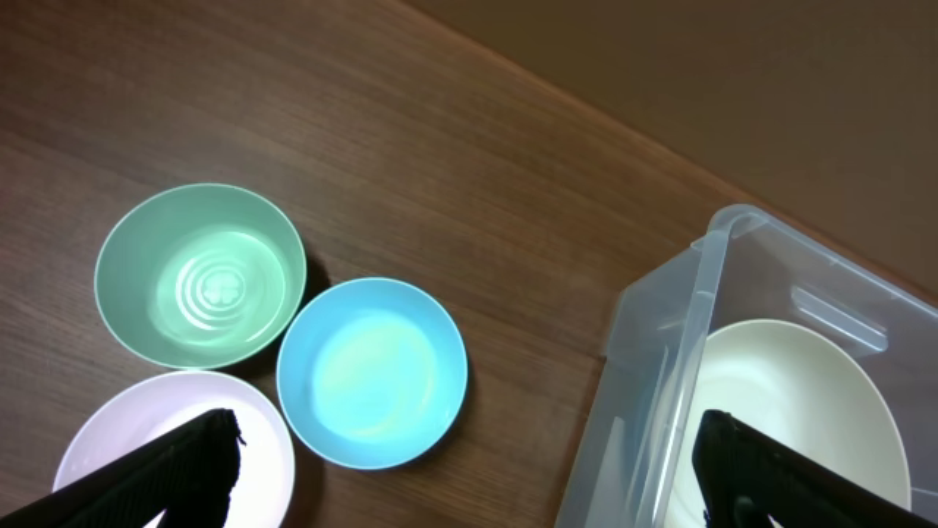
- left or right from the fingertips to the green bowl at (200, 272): left
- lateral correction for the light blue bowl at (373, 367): left
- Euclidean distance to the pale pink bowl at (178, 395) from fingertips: 0.269 metres
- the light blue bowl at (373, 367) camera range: 0.347 metres
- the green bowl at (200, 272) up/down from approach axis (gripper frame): down 0.080 metres
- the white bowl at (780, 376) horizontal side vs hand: right
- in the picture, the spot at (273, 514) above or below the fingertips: below
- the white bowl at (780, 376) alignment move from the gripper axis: right 0.241 metres and down 0.166 metres
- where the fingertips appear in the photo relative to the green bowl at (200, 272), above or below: below
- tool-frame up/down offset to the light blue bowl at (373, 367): down 0.147 metres
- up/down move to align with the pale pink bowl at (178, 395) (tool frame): down 0.127 metres
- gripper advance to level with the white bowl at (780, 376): 0.221 metres
